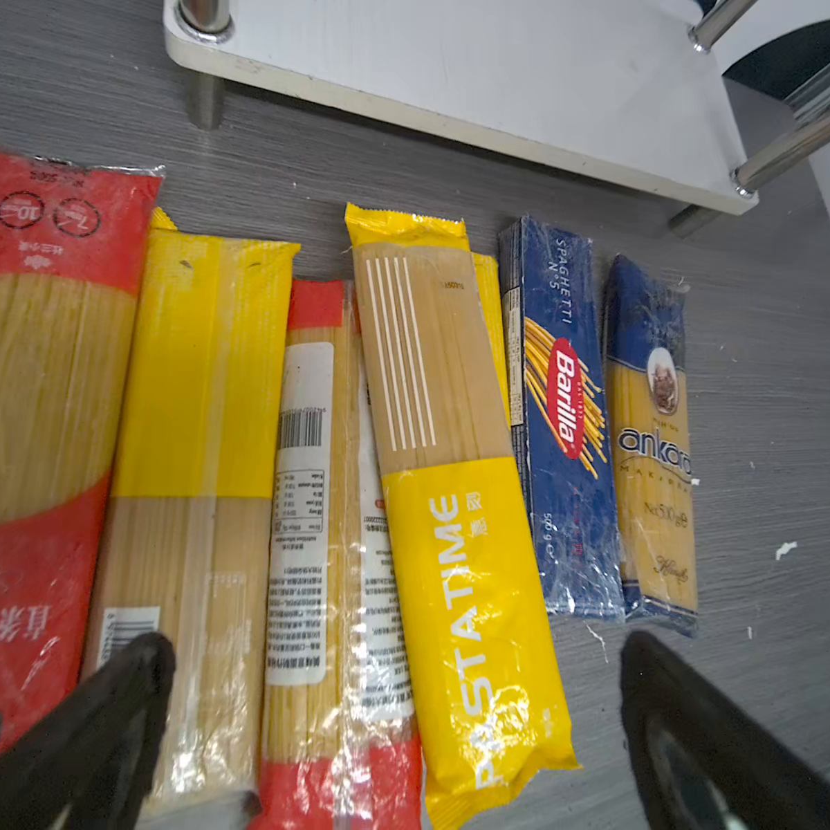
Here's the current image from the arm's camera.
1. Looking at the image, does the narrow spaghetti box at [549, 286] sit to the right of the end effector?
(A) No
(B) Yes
B
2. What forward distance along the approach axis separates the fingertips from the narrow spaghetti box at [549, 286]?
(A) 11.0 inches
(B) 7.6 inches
A
